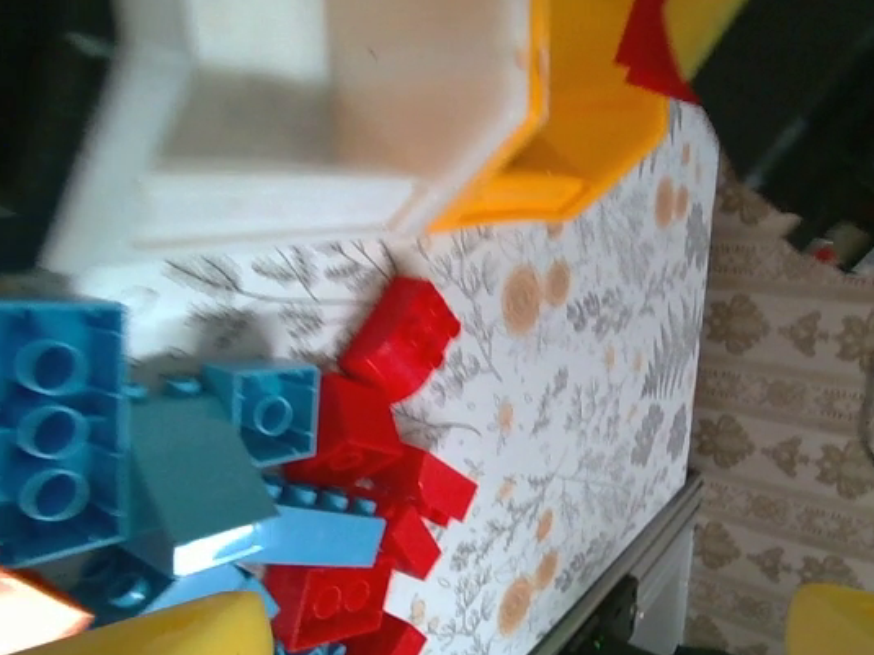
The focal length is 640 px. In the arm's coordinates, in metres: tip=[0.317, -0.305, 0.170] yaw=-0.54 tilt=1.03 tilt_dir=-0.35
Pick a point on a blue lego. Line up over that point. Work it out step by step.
Blue lego: pixel (57, 350)
Where the gripper would land: (92, 449)
Gap right in the picture: about -0.003 m
Gap up in the picture: about 0.026 m
Picture right, in the arm's axes = (cos(yaw), sin(yaw)) = (cos(-0.54), sin(-0.54)) = (0.858, -0.514)
Picture up, in the arm's axes = (-sin(yaw), cos(yaw)) = (0.514, 0.858)
Move = gap right * picture right + gap up * picture up = -0.003 * (0.858, -0.514) + 0.026 * (0.514, 0.858) = (0.011, 0.024) m
New position = tip + move = (0.317, -0.305) + (0.011, 0.024) = (0.328, -0.281) m
Length of the move = sqrt(0.011^2 + 0.024^2) = 0.026 m
Lined up to begin with (within 0.02 m)? 0.026 >= 0.02, so no
